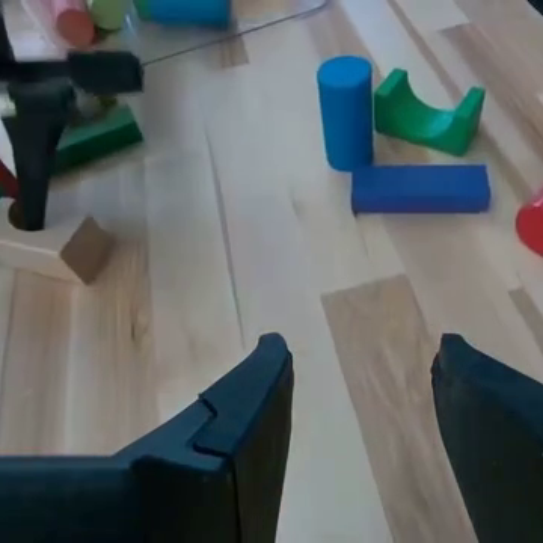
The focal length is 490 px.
Query: If you were aiming the camera, would you swing it right or left to put the green arch dead centre?
A. right
B. left
Result: A
Query: Which edge of the image, right or left, should be trimmed inward to remove the green arch while keeping the blue cylinder located at (343, 74)?
A. right
B. left
Result: A
